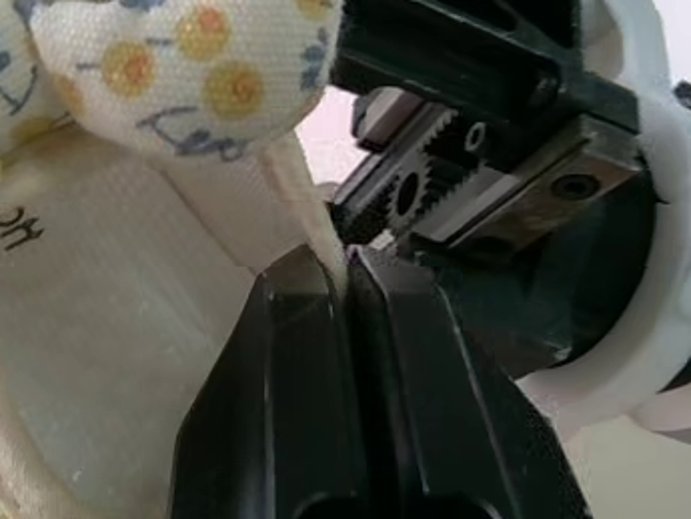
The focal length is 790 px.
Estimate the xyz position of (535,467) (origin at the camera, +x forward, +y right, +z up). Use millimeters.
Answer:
(65, 15, -17)

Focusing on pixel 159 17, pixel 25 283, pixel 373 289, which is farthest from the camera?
pixel 25 283

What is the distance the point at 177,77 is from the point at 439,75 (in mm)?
46

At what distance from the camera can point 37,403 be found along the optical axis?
0.359 ft

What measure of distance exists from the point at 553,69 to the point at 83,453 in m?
0.081

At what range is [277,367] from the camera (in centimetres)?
6.8

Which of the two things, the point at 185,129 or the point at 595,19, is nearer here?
the point at 185,129

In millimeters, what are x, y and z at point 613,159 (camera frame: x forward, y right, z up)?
(106, 35, 13)

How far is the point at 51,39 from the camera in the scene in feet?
0.210

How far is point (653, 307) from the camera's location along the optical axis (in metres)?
0.129

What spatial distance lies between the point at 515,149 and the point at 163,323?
0.188 feet

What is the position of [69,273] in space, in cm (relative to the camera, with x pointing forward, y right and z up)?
(11.7, -4.2, -0.2)

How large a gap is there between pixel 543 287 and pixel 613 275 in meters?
0.012

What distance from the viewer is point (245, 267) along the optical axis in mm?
119

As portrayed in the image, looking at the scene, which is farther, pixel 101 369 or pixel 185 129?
pixel 101 369

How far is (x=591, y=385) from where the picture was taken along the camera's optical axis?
0.139 metres

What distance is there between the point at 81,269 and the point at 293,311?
0.053 meters

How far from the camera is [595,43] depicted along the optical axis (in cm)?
13.5

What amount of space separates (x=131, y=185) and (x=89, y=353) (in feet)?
0.086

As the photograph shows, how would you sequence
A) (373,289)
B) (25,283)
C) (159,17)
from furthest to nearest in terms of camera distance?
(25,283) > (373,289) > (159,17)

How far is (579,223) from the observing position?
12.8 cm

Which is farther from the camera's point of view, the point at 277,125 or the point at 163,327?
the point at 163,327

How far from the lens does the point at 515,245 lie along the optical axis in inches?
4.87
